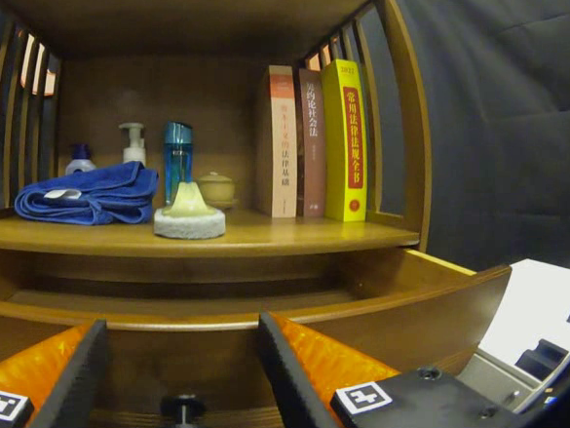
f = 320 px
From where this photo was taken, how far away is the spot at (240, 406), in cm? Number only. 18.0
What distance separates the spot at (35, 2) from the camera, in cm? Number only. 27.4
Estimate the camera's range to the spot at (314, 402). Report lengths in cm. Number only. 8.2
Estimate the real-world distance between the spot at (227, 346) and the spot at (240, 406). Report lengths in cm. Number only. 6.2
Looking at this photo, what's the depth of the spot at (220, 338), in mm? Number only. 170
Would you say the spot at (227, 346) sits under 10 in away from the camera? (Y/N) Y.
